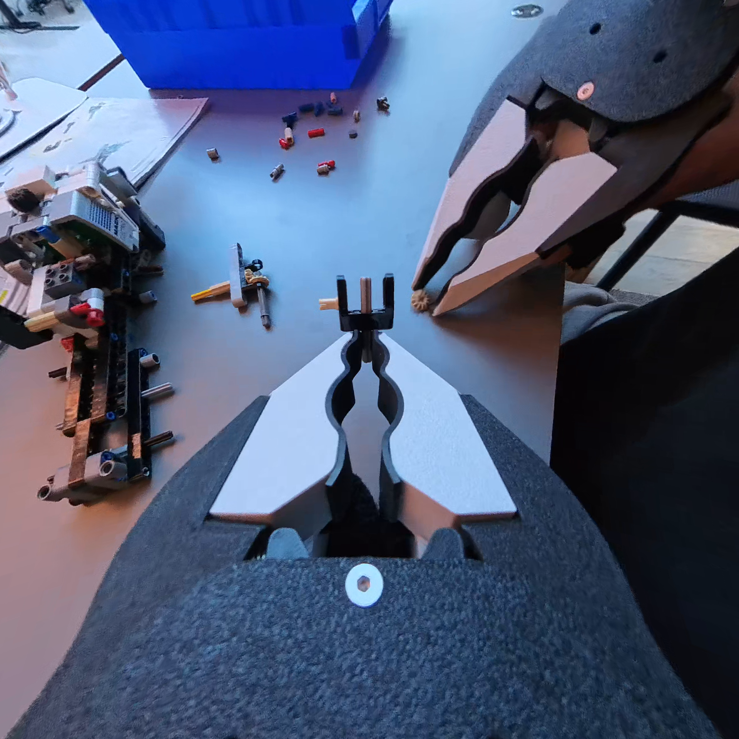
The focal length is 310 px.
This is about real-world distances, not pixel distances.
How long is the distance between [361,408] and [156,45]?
46.2 cm

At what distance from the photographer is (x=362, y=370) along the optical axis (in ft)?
0.614

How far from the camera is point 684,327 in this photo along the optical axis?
17.5 cm

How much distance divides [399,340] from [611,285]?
74.2cm

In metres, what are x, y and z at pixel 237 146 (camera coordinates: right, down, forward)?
(-0.131, -0.222, 0.308)

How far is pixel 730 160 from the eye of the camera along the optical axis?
0.145 m

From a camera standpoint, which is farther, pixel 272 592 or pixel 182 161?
pixel 182 161

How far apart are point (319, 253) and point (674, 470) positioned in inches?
9.27

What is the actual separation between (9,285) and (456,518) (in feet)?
1.198

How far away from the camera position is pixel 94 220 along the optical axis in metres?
0.188

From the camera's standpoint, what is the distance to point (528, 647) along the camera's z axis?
0.043 metres

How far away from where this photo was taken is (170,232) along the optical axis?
0.262m

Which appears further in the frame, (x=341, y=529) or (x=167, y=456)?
(x=167, y=456)

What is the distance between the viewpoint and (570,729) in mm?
37

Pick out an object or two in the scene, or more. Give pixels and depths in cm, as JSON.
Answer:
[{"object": "partly built truck", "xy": [76, 320], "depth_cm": 17.4}, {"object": "grey table", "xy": [248, 208], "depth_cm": 26.5}, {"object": "small sub-assembly", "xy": [244, 281], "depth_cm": 21.9}, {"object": "blue bin", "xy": [239, 52], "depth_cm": 32.1}, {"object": "black U-shaped bracket", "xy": [366, 320], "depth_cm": 13.8}]

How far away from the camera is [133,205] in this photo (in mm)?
230

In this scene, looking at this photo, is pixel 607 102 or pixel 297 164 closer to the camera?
pixel 607 102

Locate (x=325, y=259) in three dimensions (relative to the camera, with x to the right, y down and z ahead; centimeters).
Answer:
(-3.2, -8.1, 22.8)
